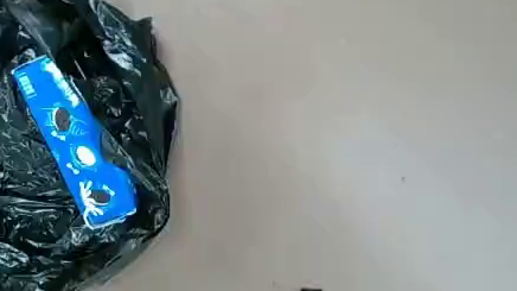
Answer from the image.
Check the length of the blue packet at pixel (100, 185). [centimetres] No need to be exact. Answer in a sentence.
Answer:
I'd say 18 cm.
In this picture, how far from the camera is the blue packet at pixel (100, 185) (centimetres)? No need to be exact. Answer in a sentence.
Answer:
That's 46 cm.
